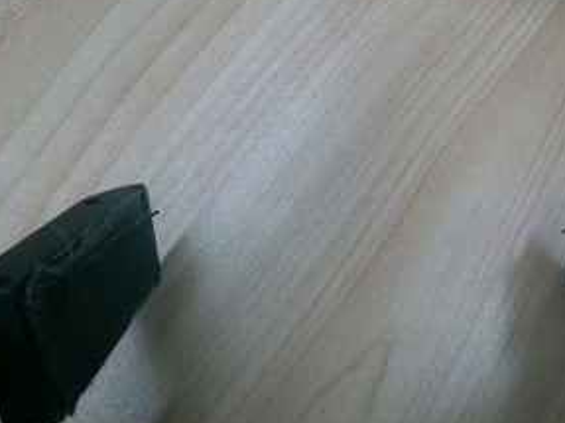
[INFO] less depth (pixel (26, 162) vs pixel (154, 394)): Pixel (154, 394).
[INFO] pixel (168, 268) or pixel (105, 4) nearer camera: Pixel (168, 268).
[INFO] depth at pixel (203, 305): 95 mm.
[INFO] lens-to-pixel (154, 378) distance: 91 mm.
[INFO] pixel (264, 406) camera range: 86 mm.
